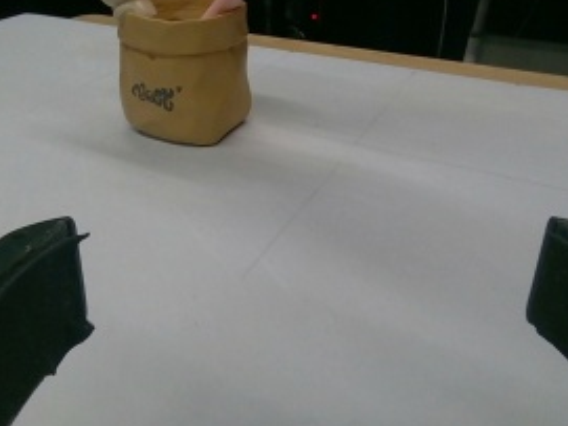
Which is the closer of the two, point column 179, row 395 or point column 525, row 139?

point column 179, row 395

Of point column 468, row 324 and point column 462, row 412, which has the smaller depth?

point column 462, row 412

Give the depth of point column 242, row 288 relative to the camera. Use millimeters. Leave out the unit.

189

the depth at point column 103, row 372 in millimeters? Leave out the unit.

156

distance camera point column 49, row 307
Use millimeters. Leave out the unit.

73

